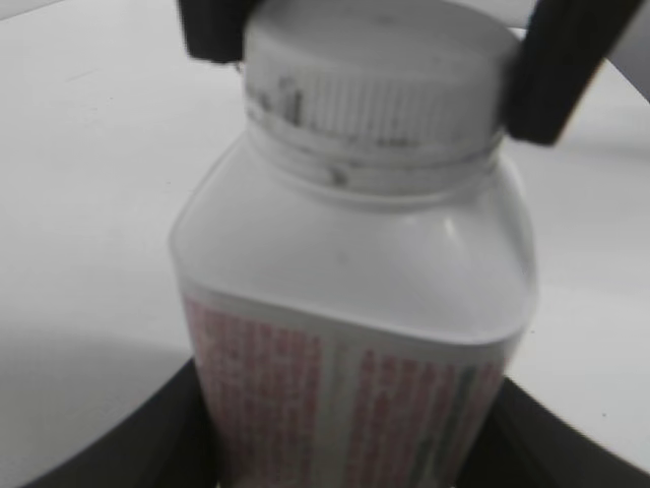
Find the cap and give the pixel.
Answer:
[376, 76]

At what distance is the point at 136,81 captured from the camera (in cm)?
33.4

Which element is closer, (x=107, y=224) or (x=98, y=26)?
(x=107, y=224)

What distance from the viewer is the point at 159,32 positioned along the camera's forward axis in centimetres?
41.7

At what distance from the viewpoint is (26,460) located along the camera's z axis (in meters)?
0.13

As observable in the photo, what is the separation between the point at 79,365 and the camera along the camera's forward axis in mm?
159

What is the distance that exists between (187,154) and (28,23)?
0.739 ft

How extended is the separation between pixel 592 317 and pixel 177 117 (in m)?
0.24

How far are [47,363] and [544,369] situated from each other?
16.1 centimetres

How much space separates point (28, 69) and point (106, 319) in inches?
9.19

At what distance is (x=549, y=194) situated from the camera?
0.26 meters

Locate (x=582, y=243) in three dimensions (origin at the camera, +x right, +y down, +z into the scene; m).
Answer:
(0.117, 0.006, 0.231)

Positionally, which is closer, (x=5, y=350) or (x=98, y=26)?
(x=5, y=350)

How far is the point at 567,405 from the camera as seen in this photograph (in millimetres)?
157

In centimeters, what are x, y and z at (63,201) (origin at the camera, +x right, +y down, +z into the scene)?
(-11.8, -1.3, 22.4)

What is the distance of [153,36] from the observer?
406 mm

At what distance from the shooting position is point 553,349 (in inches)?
6.92

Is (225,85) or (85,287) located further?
(225,85)
